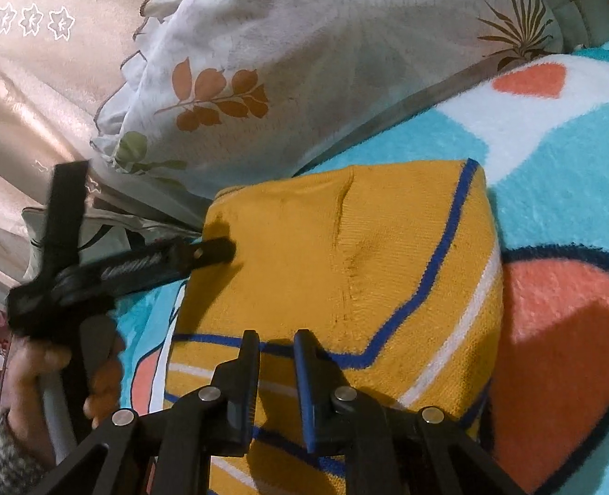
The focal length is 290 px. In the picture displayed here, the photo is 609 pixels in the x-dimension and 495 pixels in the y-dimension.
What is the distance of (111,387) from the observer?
0.450ft

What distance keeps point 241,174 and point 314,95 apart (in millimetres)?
116

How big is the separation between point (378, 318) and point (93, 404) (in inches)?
6.79

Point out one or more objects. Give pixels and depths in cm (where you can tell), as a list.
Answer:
- turquoise cartoon blanket (568, 140)
- small mustard-yellow knit garment (373, 260): 11.3 cm

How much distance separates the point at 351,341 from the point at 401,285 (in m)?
0.03

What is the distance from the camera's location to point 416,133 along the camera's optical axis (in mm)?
176

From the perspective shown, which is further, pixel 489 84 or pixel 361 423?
pixel 489 84

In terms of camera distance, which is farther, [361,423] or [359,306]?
[359,306]

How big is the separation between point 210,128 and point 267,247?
121 mm

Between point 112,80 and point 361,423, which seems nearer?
point 361,423

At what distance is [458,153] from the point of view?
145 mm

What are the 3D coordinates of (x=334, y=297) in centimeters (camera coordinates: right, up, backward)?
(1.2, -2.0, -11.4)

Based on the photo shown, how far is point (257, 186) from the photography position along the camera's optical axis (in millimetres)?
217

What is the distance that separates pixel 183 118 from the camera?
19.6 cm

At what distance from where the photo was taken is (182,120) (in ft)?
0.65

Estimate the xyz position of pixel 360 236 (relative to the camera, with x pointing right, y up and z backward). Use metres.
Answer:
(0.024, 0.005, -0.122)

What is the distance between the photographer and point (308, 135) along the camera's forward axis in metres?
0.21

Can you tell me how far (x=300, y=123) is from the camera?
0.669 feet
